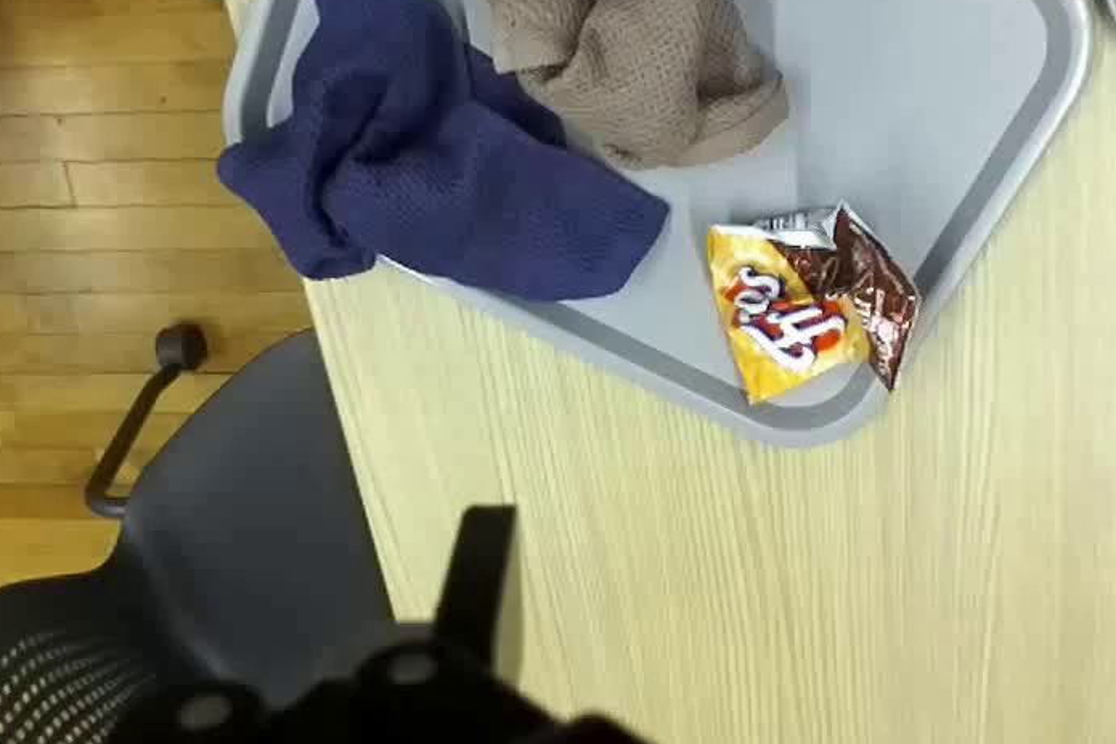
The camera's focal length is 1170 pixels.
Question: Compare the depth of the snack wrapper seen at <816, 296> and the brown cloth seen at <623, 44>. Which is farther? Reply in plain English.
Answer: When the snack wrapper seen at <816, 296> and the brown cloth seen at <623, 44> are compared by camera distance, the farther is the snack wrapper.

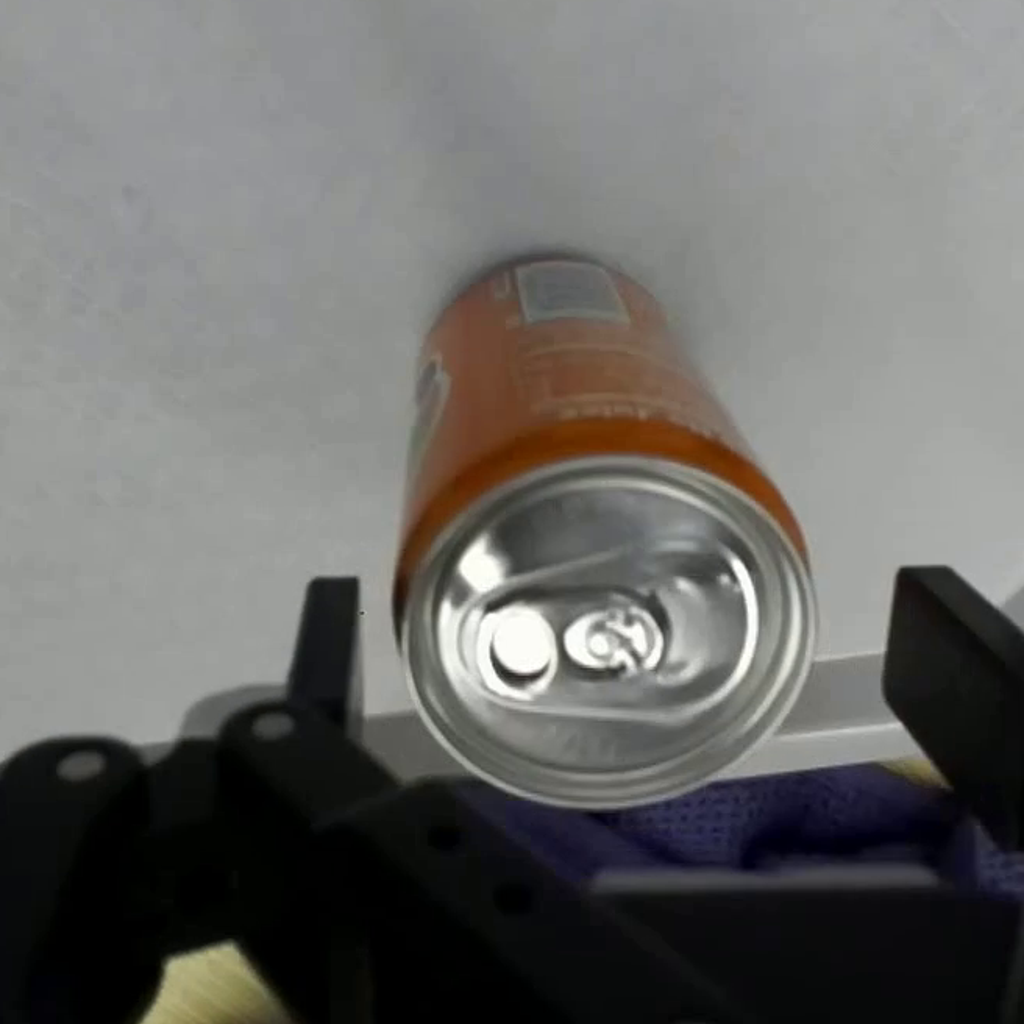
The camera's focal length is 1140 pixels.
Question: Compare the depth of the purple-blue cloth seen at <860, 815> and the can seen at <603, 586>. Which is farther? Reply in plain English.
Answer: When the purple-blue cloth seen at <860, 815> and the can seen at <603, 586> are compared by camera distance, the farther is the purple-blue cloth.

